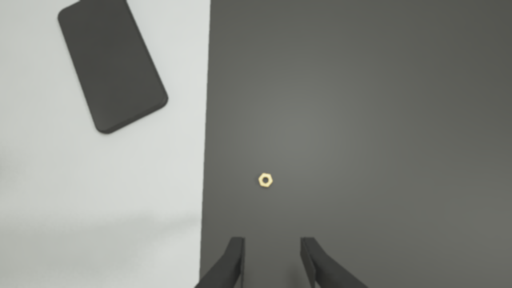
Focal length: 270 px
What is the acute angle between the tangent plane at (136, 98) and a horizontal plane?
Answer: About 0°
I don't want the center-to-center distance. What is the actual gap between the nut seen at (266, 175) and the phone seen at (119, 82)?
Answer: About 11 centimetres
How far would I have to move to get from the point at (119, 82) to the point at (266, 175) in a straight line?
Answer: About 16 centimetres
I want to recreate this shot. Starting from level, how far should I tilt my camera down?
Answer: About 76°
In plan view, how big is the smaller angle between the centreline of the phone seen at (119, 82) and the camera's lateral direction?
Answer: About 64°
